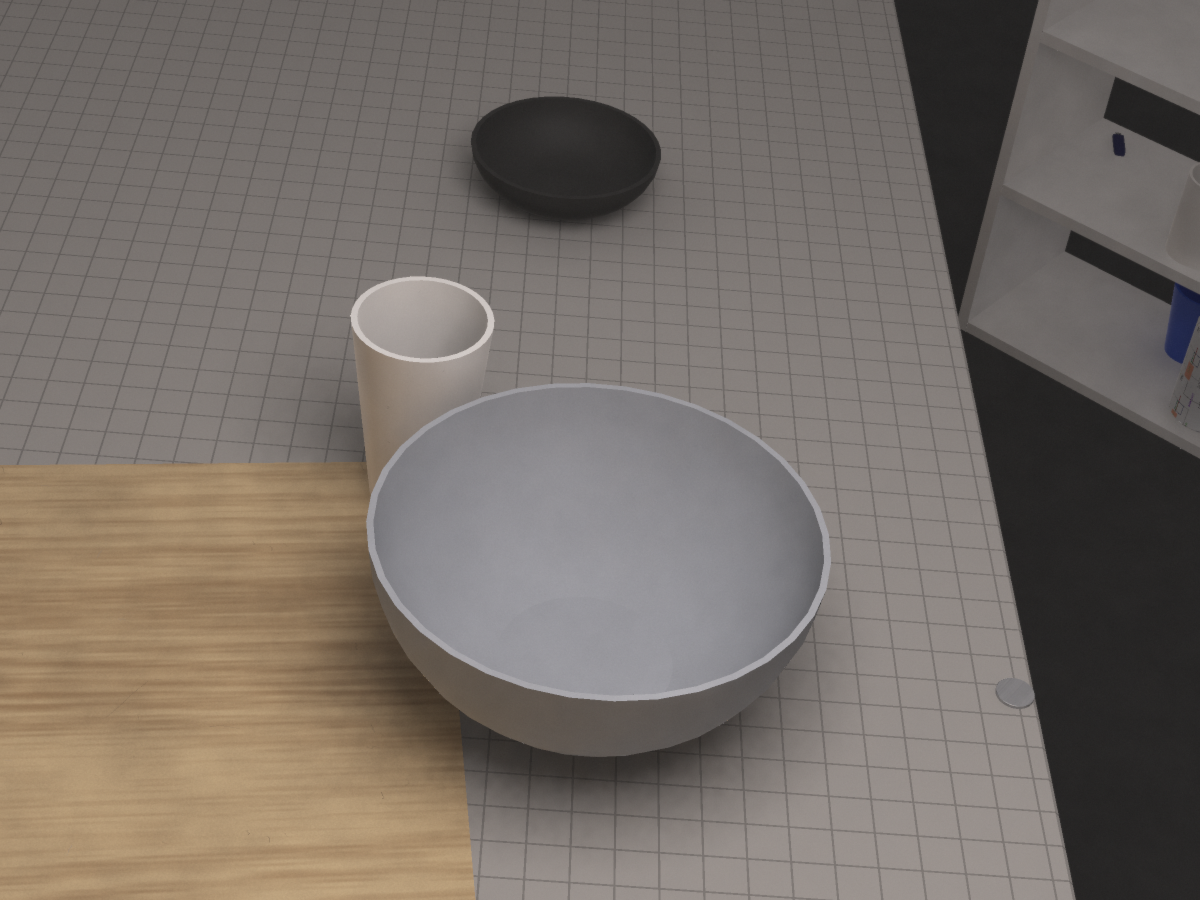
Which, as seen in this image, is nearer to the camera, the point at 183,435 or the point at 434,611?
the point at 434,611

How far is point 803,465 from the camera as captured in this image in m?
1.042

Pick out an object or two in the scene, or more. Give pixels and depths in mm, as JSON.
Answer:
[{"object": "cup", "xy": [409, 382], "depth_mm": 919}]

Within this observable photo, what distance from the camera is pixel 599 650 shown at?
921 mm

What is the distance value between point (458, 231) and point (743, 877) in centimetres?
47.9

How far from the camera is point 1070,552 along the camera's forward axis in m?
2.137

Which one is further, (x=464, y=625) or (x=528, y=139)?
(x=528, y=139)

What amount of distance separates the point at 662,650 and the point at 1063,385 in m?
1.535

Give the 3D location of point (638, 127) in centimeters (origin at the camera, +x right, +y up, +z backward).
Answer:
(2.3, 19.6, -122.3)

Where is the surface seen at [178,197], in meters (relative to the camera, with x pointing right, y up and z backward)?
(-0.247, 0.148, -1.177)

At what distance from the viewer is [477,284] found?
1138 millimetres

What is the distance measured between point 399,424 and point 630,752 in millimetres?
204

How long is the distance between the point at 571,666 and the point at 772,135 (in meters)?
0.498

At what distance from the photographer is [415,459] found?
90.2cm

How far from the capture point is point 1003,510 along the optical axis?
217.9 cm

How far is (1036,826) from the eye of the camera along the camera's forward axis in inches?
34.26

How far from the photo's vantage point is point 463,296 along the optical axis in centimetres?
95.6

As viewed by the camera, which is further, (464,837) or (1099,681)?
(1099,681)
